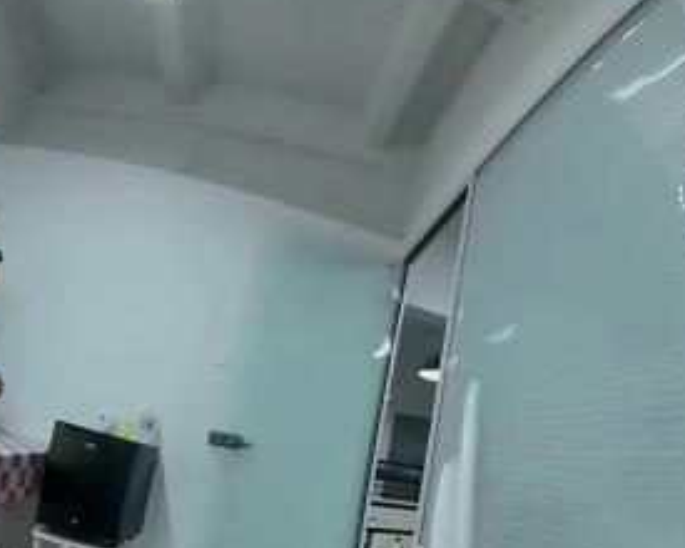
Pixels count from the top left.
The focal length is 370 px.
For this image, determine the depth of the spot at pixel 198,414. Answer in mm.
It's about 1990 millimetres away.
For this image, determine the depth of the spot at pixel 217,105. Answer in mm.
It's about 2952 millimetres away.
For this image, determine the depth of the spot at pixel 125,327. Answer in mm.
It's about 2126 millimetres away.
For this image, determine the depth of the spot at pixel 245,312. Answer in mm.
It's about 2265 millimetres away.
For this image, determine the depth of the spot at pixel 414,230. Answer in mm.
It's about 2464 millimetres away.
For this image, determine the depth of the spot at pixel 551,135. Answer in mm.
It's about 1129 millimetres away.
